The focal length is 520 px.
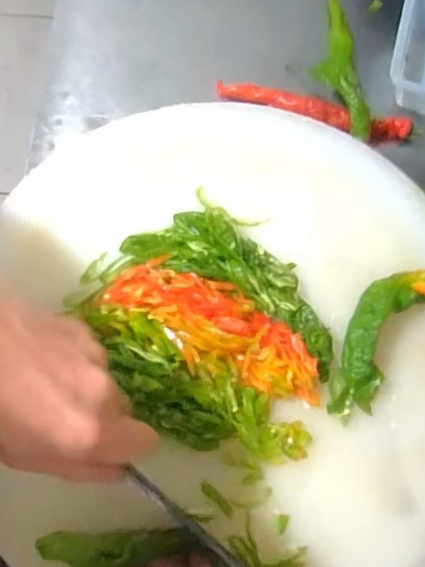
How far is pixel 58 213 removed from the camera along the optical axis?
1.505ft

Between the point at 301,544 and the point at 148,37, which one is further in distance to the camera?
the point at 148,37

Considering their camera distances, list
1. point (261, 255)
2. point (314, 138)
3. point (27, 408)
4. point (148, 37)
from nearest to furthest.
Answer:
point (27, 408)
point (261, 255)
point (314, 138)
point (148, 37)

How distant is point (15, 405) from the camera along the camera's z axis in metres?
0.239

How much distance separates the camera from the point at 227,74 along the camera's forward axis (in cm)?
59.9

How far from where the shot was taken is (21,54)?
1.546 m

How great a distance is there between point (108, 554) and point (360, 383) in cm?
20.7

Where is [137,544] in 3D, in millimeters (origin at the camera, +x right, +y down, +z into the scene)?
(-50, 173, 344)

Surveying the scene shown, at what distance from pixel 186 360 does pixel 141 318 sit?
0.045 m

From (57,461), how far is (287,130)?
328 mm

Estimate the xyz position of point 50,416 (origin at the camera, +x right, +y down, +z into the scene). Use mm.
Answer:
(-76, 62, 244)

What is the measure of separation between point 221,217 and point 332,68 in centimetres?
27.3

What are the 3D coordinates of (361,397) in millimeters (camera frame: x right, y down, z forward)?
(111, 84, 384)

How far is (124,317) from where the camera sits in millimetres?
383

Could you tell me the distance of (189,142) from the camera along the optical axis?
1.523 feet

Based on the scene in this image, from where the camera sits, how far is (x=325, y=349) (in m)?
0.391

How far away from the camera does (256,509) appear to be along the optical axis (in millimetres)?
361

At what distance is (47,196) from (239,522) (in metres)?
0.305

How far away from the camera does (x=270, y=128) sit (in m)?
0.454

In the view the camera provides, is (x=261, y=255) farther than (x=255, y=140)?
No

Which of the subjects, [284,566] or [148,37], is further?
[148,37]

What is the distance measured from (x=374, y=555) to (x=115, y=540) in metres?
0.177

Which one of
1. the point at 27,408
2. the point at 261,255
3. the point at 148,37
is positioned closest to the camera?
the point at 27,408
